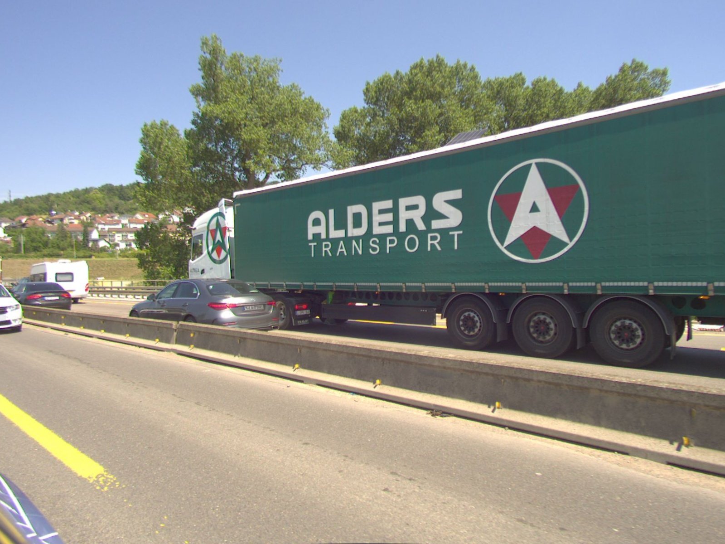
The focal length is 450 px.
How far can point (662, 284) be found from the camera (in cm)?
657

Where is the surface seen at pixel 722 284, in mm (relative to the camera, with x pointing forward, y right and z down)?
(6040, 4888, 160)

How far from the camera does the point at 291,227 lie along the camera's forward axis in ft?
39.7

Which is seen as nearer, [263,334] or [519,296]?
[519,296]

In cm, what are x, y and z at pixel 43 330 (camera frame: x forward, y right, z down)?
(1382, -962, 172)

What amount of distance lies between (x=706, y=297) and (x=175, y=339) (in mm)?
8842

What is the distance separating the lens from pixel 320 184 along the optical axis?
37.0 feet

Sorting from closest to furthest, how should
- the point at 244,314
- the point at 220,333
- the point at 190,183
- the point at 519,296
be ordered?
1. the point at 220,333
2. the point at 519,296
3. the point at 244,314
4. the point at 190,183

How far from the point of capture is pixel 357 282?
10.6 meters

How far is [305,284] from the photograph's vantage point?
38.6 feet

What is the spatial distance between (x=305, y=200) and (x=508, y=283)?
5.81 m

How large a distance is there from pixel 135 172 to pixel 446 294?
4385cm

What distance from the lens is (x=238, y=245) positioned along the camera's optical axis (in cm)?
1466

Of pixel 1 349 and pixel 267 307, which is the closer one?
pixel 267 307

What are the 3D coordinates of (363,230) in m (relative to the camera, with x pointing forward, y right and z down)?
(10.39, 0.02, -0.93)

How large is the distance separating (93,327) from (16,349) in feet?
5.67

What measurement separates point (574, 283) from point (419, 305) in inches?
138

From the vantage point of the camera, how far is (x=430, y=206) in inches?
359

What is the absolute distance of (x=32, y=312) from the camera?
15.6 m

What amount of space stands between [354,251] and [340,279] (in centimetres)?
78

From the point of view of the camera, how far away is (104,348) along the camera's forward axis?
32.4 ft

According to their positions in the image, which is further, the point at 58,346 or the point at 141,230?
the point at 141,230

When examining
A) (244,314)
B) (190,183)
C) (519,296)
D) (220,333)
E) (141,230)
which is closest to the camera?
(220,333)
